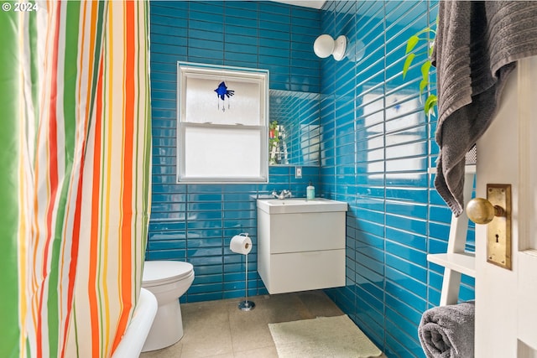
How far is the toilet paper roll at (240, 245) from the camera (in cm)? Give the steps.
Edges: (229, 245), (252, 245)
Real size ≈ 18.5 cm
Size in the image = 252 − 229 = 23 px
Focal length ≈ 250 px
Distance = focal length × real size ÷ size in the image = 250 × 18.5 ÷ 23 = 201.1 cm
